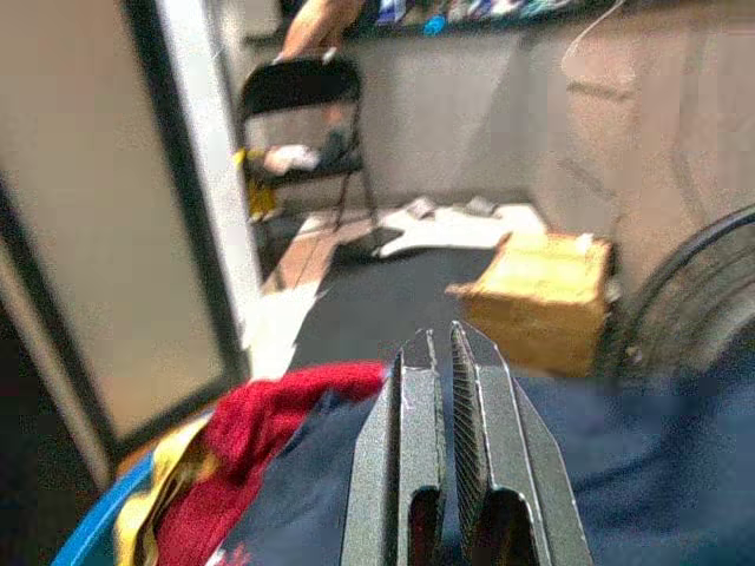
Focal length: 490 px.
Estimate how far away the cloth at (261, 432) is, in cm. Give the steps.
Actual size ≈ 15.3 cm
Edge pixels: (157, 536), (330, 364)
Apparent size = √((330 − 157)² + (536 − 364)²) = 244 px
Distance from the camera = focal length × actual size ÷ apparent size = 490 × 15.3 ÷ 244 = 30.7 cm
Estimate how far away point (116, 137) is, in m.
0.853
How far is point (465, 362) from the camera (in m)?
0.090
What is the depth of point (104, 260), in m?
0.876
